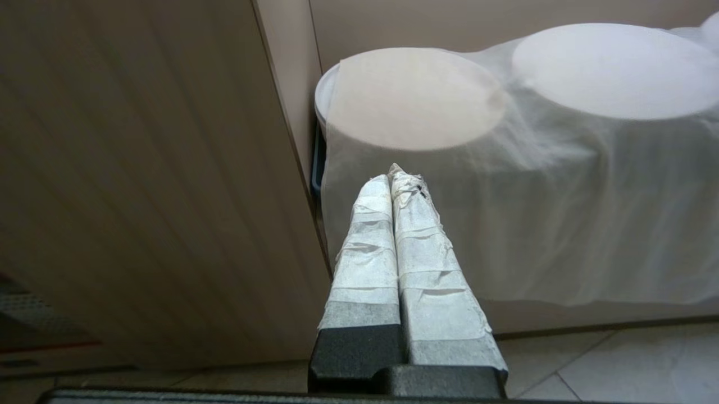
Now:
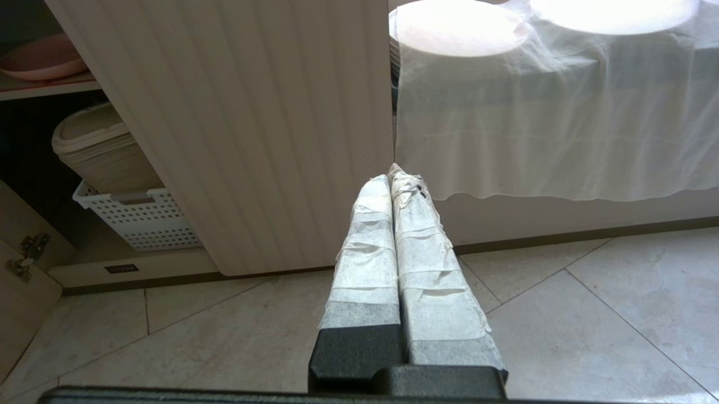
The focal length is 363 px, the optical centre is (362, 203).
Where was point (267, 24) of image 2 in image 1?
[107, 123]
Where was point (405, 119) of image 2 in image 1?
[336, 224]
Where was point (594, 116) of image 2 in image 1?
[593, 219]
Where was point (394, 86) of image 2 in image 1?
[317, 186]
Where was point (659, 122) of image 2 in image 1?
[680, 225]
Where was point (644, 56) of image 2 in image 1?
[662, 148]
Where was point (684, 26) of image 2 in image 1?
[717, 109]
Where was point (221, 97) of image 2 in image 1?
[75, 205]
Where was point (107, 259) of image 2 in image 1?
[1, 350]
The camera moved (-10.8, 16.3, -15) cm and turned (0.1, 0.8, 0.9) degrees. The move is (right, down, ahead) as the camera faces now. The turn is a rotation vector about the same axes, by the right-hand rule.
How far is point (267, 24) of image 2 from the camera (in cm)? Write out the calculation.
Match in image 1: (107, 123)
Lens distortion: small
With the camera's turn undone = (107, 123) rotated by (-0.1, -0.8, -0.9) degrees = (98, 127)
Shift in x = 98 − 267 = -169 px
Pixels from centre = 98 − 362 = -264 px
Depth = (focal length × move right − pixels from centre × move ahead) ÷ shift = (363 × (-10.8) − (-264) × (-15)) ÷ (-169) = (-3920.4 − 3960) ÷ (-169) = -7880.4 ÷ (-169) = 46.6 cm
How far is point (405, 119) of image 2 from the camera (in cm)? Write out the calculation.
Match in image 1: (336, 224)
Lens distortion: small
With the camera's turn undone = (336, 224) rotated by (-0.1, -0.8, -0.9) degrees = (331, 225)
Shift in y = 225 − 119 = 106 px
Pixels from centre = 225 − 203 = 22 px
Depth = (focal length × move down − pixels from centre × move ahead) ÷ shift = (363 × 16.3 − 22 × (-15)) ÷ 106 = (5916.9 − (-330)) ÷ 106 = 6246.9 ÷ 106 = 58.9 cm
